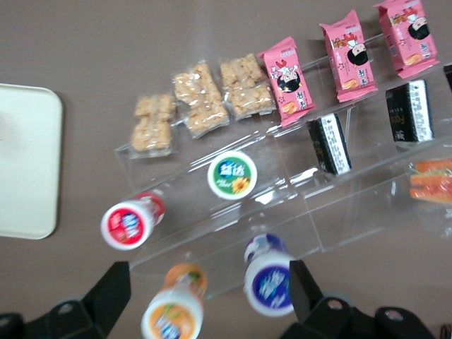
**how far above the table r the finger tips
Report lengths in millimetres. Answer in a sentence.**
I'd estimate 325 mm.

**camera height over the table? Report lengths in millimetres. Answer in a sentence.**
It's 475 mm up.

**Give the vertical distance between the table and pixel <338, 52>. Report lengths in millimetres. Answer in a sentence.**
It's 67 mm up.

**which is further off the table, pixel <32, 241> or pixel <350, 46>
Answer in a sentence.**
It's pixel <350, 46>.

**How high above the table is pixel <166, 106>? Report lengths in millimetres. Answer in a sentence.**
Its height is 35 mm.

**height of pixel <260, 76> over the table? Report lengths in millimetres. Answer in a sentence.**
It's 35 mm up.

